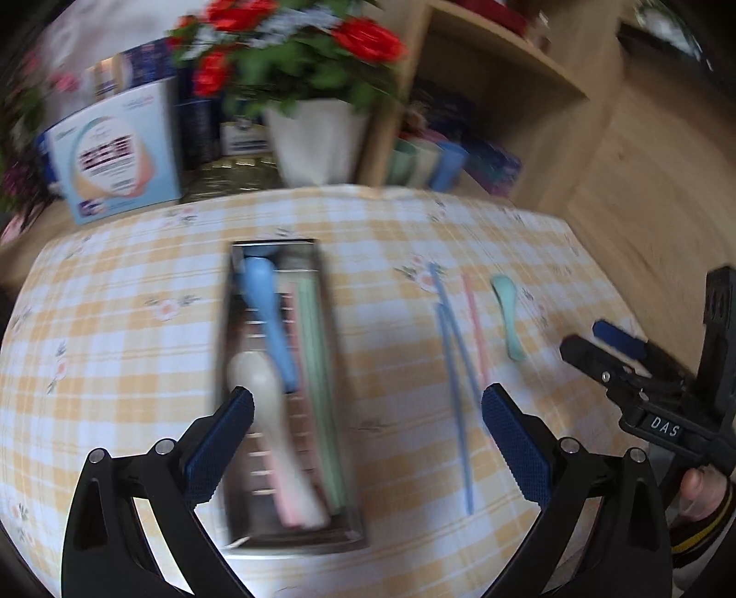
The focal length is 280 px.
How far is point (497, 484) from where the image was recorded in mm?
198

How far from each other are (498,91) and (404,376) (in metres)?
0.80

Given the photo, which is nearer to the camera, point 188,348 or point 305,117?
point 188,348

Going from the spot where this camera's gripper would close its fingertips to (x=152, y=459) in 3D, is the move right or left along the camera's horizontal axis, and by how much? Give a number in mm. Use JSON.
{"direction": "left", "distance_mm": 59}

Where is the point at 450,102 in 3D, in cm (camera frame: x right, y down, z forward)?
(21.8, -52.4, 56.8)

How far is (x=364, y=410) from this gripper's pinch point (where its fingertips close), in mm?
112

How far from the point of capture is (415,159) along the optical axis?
1.528 feet

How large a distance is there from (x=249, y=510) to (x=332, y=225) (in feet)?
1.14

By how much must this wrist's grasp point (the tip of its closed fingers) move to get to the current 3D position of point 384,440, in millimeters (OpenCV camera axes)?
(16, 76, 84)

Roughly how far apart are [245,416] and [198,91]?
0.39 metres

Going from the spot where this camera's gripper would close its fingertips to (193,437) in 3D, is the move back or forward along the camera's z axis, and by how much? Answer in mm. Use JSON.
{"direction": "back", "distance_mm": 63}

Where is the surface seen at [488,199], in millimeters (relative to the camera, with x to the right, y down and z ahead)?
(296, -256, 605)

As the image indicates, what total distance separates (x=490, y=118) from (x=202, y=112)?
2.396 ft

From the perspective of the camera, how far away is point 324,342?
21.8cm

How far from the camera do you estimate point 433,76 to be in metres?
0.55

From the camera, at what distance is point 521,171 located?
57.5cm

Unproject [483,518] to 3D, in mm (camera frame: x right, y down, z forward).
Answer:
(100, 182, 176)

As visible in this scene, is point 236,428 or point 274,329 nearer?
point 236,428

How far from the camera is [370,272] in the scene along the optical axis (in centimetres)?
33.3

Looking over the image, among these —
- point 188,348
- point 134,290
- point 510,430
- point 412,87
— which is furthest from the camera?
point 412,87

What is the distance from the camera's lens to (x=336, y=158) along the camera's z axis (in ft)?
1.27

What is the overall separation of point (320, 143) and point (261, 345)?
292 millimetres

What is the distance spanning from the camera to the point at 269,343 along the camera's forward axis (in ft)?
0.76

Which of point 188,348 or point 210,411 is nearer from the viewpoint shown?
point 210,411

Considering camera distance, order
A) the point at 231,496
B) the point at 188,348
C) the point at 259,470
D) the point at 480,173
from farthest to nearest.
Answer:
the point at 480,173
the point at 188,348
the point at 259,470
the point at 231,496

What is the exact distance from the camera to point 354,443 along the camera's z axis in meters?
0.21

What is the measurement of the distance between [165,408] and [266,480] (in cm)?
10.8
